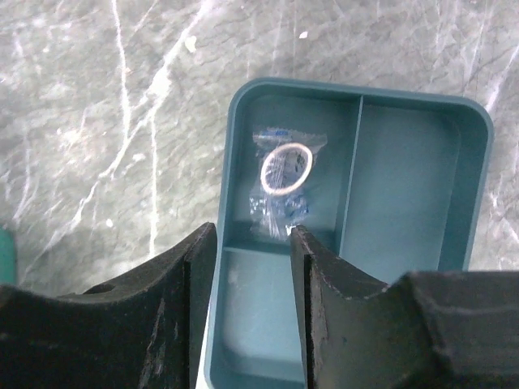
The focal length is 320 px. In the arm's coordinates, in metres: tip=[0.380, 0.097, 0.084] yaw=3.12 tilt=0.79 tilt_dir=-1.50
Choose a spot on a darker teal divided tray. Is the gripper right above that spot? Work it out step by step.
Darker teal divided tray: at (393, 185)
Going straight down, the gripper lands at: (271, 205)
Gap right in the image ~ 0.083 m
Gap up in the image ~ 0.014 m
Image right, in the arm's axes = (cos(yaw), sin(yaw)) = (cos(3.12), sin(3.12)) = (-1.000, 0.022)
Image up, in the arm's axes = (-sin(yaw), cos(yaw)) = (-0.022, -1.000)
Move = gap right * image right + gap up * image up = 0.083 * (-1.000, 0.022) + 0.014 * (-0.022, -1.000) = (-0.083, -0.012) m
Target = tip + move = (0.380, 0.097) + (-0.083, -0.012) = (0.297, 0.085) m
Distance to move = sqrt((-0.083)**2 + (-0.012)**2) = 0.084 m
Lined up (within 0.02 m)? 0.084 >= 0.02, so no
